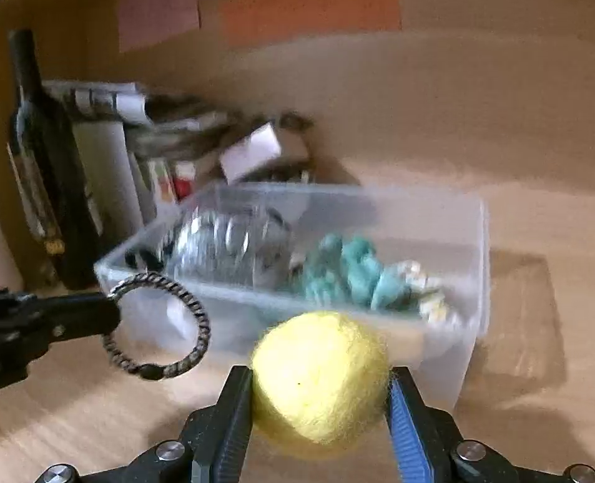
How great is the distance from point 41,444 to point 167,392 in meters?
0.108

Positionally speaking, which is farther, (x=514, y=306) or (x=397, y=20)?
(x=397, y=20)

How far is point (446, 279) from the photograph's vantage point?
304 mm

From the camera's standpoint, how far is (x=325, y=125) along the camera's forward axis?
1.383 ft

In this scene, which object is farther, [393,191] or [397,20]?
[397,20]

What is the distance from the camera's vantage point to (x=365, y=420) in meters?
0.102

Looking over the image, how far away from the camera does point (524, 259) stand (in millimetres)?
311

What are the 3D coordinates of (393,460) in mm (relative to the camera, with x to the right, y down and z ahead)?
(49, 112, 170)

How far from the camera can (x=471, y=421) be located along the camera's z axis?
0.594 feet

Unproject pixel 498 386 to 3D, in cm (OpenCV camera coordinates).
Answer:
(12.2, 8.6, 19.8)

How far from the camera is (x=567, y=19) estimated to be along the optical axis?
0.851 ft

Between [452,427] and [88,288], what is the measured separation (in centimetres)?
40.1

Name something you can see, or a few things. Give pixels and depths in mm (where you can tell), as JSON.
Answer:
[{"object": "bin", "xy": [466, 308]}, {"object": "fuzzy yellow ball", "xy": [319, 377], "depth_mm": 103}]

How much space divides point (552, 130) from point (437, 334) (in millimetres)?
292

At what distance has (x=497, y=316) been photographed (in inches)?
9.98

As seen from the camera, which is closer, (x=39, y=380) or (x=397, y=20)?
(x=39, y=380)

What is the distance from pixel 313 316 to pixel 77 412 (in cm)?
22.1

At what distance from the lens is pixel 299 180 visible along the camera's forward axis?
0.398 metres
